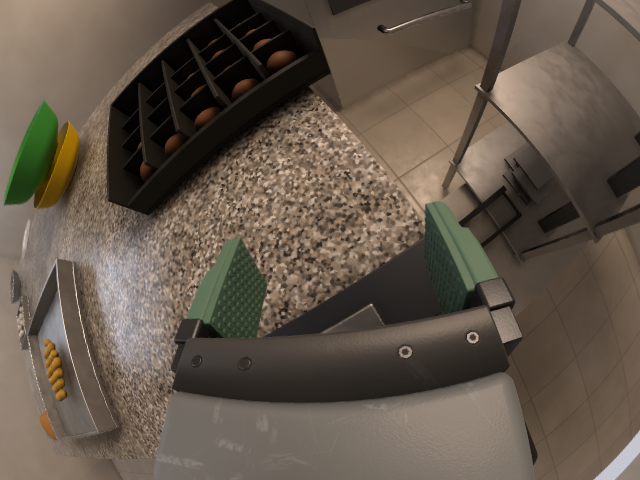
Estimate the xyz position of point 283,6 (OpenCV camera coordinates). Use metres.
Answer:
(-0.155, -0.989, 0.761)

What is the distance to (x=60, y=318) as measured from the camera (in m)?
0.432

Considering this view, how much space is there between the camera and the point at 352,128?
3.856 feet

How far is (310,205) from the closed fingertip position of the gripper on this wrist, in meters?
0.173

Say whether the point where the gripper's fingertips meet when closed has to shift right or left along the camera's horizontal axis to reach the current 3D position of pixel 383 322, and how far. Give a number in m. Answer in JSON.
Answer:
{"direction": "right", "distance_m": 0.042}

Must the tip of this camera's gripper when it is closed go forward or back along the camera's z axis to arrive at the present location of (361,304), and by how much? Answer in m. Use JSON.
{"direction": "forward", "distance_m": 0.102}

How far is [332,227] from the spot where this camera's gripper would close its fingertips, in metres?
0.155

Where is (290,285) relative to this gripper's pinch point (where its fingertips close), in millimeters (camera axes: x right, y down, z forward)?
(-42, 47, 154)

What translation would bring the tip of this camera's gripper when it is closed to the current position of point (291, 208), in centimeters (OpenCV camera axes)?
(-4.2, -4.2, 17.2)

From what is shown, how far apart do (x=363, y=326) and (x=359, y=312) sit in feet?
0.039

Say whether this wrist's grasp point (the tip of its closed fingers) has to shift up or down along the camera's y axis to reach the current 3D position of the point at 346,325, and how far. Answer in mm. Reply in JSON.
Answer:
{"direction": "down", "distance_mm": 65}

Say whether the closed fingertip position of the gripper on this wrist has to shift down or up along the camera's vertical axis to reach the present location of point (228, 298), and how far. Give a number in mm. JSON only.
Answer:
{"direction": "down", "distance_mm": 21}

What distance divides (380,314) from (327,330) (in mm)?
47

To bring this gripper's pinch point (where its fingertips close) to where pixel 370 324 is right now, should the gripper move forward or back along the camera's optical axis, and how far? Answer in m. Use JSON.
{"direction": "forward", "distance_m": 0.065}

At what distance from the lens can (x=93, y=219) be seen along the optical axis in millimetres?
450

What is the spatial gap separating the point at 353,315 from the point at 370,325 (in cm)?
1.6

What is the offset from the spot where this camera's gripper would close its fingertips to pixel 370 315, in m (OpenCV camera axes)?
(0.032, 0.056, 0.066)

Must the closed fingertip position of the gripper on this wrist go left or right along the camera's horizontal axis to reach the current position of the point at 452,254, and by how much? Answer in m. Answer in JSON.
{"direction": "right", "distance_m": 0.039}

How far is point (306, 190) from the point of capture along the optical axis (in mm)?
302

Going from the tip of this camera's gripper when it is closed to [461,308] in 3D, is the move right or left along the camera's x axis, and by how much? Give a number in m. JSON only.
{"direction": "right", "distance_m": 0.041}
